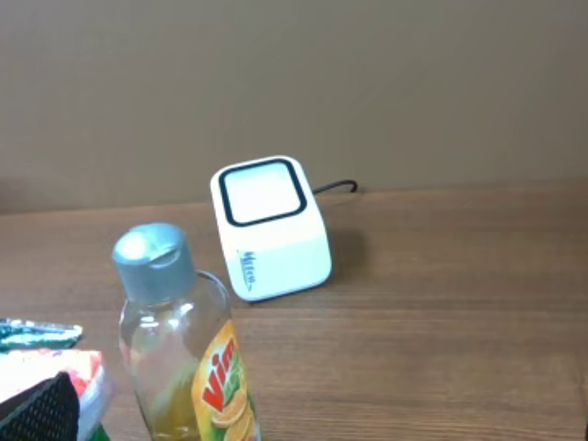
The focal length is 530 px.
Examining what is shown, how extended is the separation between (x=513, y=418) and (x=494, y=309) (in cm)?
10.9

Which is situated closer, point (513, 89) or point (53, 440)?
point (53, 440)

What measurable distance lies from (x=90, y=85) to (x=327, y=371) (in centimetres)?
47.7

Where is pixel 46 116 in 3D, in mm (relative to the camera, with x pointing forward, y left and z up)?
(695, 313, 133)

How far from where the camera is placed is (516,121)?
560mm

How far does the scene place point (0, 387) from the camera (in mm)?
241

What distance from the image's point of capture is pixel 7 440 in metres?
0.078

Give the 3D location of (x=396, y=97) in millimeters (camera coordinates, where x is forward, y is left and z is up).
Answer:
(578, -114, 137)

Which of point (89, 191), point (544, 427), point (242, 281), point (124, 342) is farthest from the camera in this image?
point (89, 191)

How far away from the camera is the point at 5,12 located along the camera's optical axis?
63.8cm

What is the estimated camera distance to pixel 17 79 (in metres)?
0.678

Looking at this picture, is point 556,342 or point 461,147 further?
point 461,147

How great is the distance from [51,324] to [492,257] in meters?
0.404

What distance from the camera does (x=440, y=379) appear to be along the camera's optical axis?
1.138 feet

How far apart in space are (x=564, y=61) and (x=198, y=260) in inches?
16.93

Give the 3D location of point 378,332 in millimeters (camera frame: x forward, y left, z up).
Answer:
(404, -65, -86)

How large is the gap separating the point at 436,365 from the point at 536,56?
0.349 m

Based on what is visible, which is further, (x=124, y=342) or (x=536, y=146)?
(x=536, y=146)

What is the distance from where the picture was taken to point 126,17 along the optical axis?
0.607 meters

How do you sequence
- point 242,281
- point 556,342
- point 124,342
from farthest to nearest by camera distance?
point 242,281
point 556,342
point 124,342

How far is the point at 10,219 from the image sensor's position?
30.02 inches

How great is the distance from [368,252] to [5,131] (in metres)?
0.518

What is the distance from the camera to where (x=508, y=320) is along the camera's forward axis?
1.269 feet
